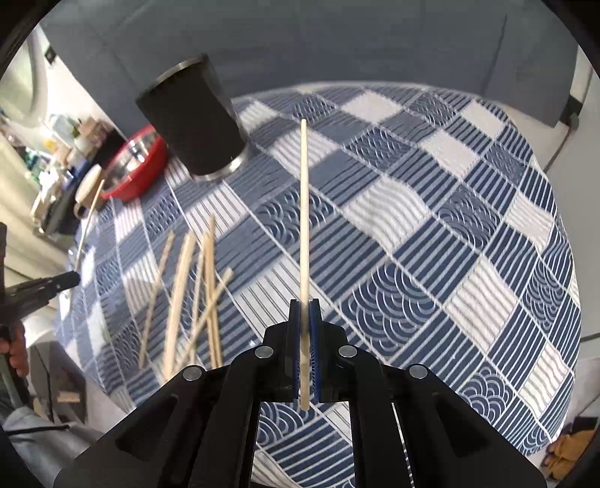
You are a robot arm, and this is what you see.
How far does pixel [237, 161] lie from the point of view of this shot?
About 308 millimeters
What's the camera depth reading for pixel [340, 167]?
About 272 millimeters
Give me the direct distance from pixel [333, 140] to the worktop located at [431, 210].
About 163 millimeters
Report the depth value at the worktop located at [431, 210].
About 223 millimeters
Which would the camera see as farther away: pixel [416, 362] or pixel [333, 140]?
Pixel [333, 140]
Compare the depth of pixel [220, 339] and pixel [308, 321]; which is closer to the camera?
Pixel [308, 321]
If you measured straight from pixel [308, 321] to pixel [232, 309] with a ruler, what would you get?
About 143 millimeters
